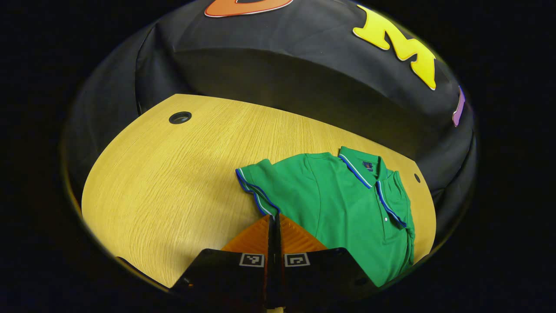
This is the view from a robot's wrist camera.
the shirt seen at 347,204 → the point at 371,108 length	302 mm
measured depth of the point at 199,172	171 mm
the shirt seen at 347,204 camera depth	187 mm
